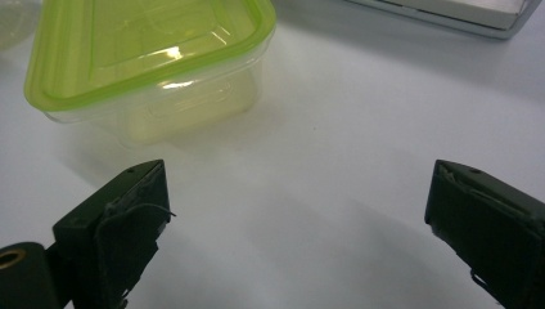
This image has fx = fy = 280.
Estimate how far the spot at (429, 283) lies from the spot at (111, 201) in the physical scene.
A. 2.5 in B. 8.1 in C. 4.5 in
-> C. 4.5 in
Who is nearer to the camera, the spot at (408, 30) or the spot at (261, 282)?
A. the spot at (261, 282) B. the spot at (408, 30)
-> A. the spot at (261, 282)
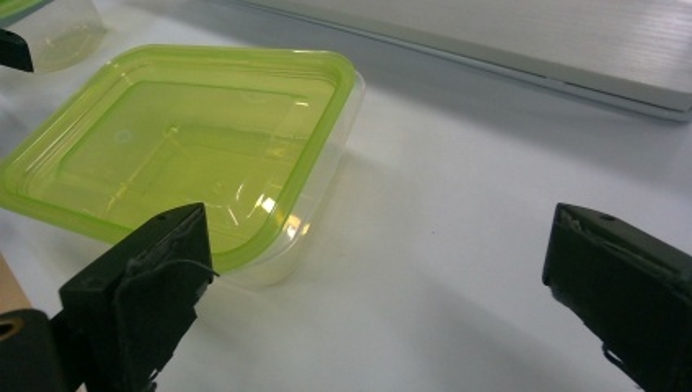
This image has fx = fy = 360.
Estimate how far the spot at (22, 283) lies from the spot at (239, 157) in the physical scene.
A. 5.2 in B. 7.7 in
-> A. 5.2 in
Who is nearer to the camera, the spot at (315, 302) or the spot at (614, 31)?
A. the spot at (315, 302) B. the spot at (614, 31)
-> A. the spot at (315, 302)
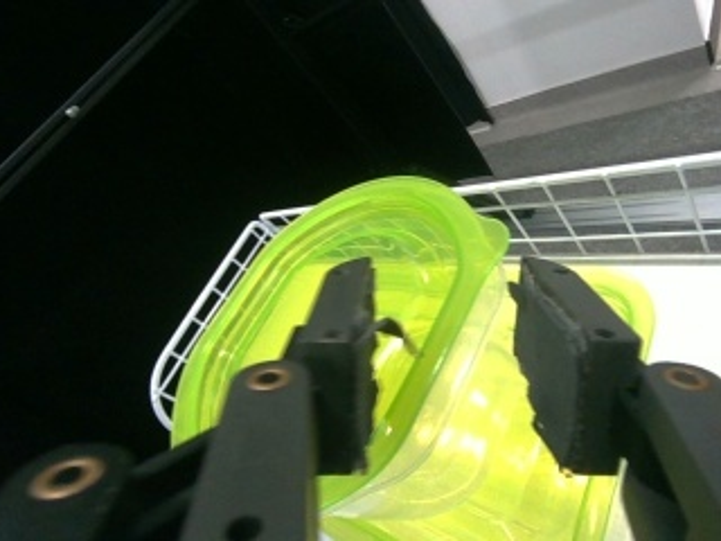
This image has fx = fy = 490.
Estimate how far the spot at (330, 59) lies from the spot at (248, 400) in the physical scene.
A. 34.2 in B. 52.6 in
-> B. 52.6 in
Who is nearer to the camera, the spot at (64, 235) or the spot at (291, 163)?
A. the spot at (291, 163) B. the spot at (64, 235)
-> B. the spot at (64, 235)
